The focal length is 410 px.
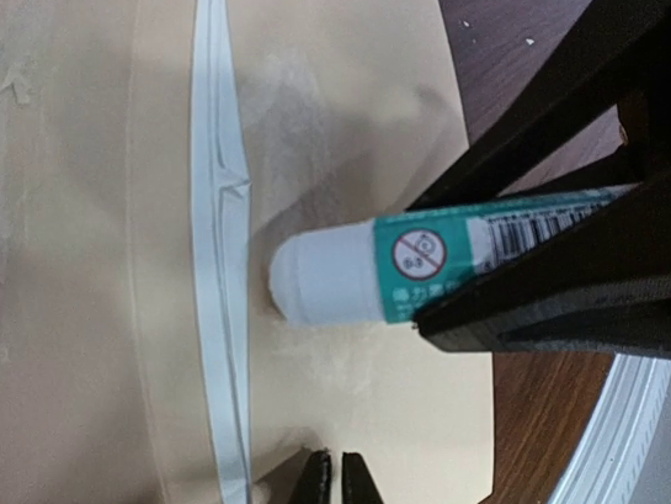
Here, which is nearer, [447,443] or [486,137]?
[486,137]

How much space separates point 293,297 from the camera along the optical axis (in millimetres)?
84

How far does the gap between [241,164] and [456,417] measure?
0.329 feet

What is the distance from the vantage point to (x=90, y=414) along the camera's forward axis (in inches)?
2.63

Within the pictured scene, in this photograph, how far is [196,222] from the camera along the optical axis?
3.40 inches

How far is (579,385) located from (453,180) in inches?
6.23

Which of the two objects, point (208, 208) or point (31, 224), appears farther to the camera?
point (208, 208)

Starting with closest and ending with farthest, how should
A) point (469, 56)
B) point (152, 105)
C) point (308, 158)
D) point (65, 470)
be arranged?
point (65, 470) → point (152, 105) → point (308, 158) → point (469, 56)

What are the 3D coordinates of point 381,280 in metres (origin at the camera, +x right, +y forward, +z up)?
(0.009, 0.078, -0.005)

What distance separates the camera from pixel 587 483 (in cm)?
18.1

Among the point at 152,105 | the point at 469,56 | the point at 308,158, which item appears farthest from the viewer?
the point at 469,56

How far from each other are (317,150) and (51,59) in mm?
69

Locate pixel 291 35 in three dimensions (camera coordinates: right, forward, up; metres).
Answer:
(-0.012, 0.105, 0.061)

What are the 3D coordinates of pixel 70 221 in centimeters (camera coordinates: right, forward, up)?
(-5.2, 7.0, 0.6)

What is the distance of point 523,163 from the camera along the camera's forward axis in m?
0.076

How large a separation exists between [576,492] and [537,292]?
196mm

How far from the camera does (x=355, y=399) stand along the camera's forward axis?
103 mm

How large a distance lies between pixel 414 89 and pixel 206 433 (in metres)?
0.118

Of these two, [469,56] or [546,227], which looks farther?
[469,56]

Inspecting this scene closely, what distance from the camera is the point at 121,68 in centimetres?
7.9

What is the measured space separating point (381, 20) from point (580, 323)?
112 mm

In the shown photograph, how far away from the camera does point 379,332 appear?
4.31 inches

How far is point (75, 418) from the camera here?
0.065m
